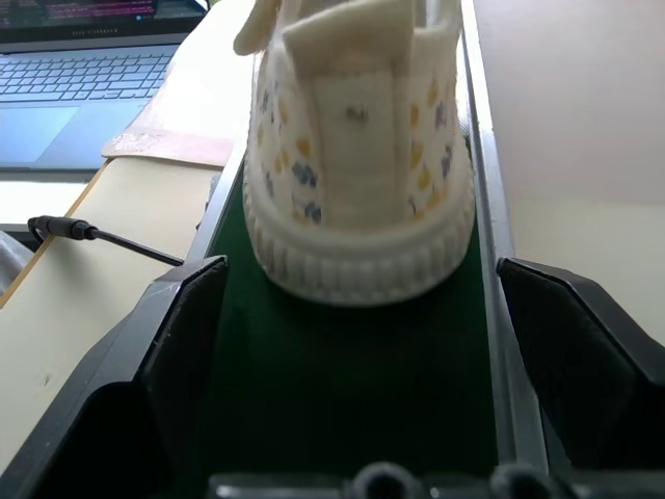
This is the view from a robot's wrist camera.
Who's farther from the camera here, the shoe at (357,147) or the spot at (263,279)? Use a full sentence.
Of the shoe at (357,147) and the spot at (263,279), the camera is farther from the spot at (263,279).
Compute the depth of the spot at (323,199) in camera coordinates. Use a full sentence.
The distance between the camera and the spot at (323,199) comes out to 0.095 m.
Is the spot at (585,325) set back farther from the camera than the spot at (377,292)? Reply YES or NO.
NO.
